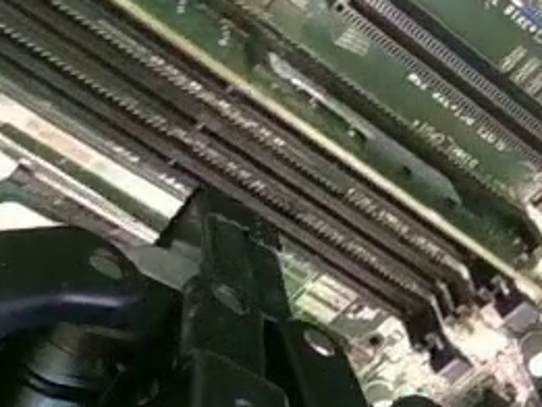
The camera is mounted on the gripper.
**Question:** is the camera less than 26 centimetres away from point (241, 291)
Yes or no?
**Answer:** yes

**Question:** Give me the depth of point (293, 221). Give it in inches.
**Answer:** 7.5

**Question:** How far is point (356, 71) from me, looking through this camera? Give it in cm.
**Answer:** 17.4

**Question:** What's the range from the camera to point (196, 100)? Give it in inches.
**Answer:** 6.8

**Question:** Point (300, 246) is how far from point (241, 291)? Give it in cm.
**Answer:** 6.1

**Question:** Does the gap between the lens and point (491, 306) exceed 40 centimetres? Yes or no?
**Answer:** no

